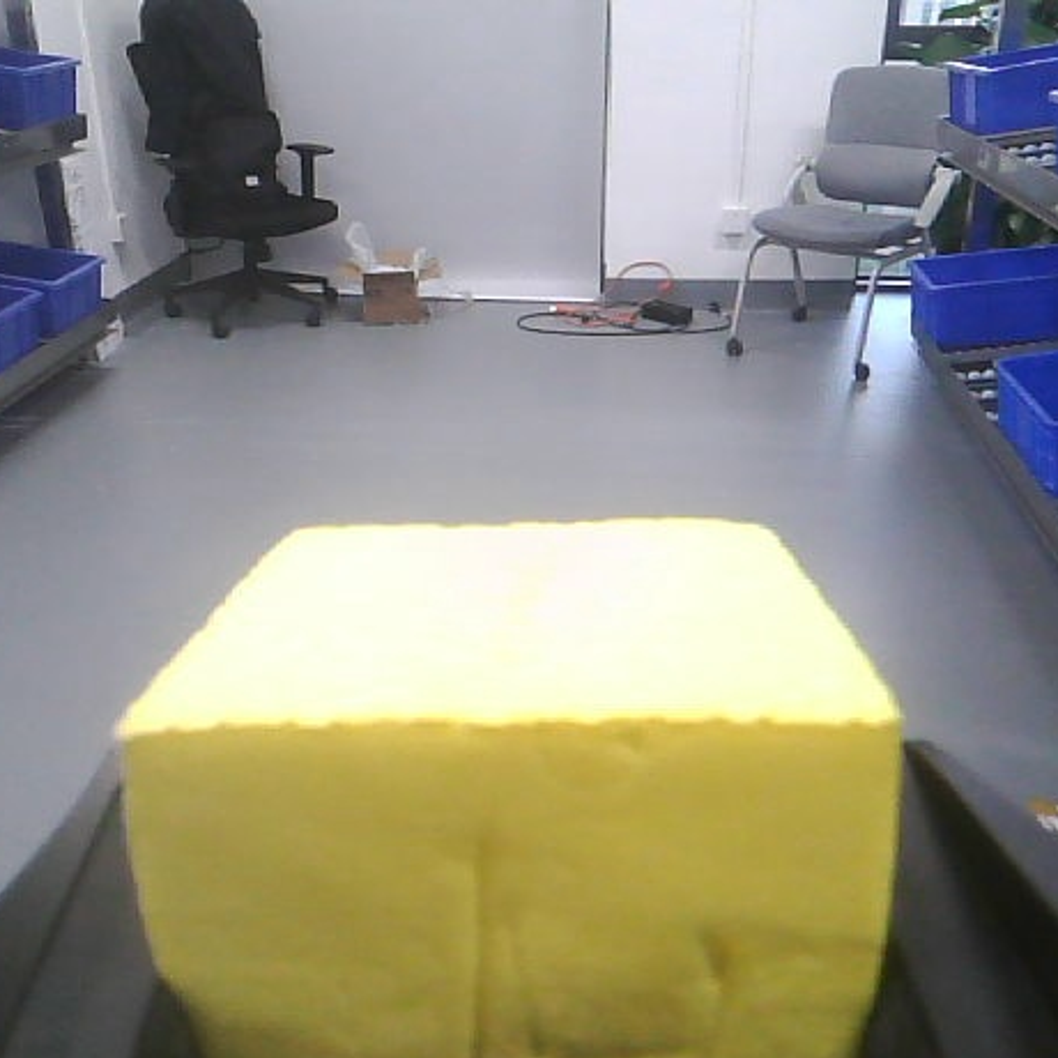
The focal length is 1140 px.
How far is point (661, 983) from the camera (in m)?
0.081
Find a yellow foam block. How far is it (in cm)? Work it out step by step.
Position in the image: (514, 806)
Endpoints: (127, 810), (898, 810)
Apparent size = 898 - 127 = 771 px
Actual size ≈ 5.2 cm
Depth = focal length · actual size / apparent size = 1140 · 5.2 / 771 = 7.7 cm
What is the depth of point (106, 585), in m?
2.286
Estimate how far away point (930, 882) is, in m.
0.093
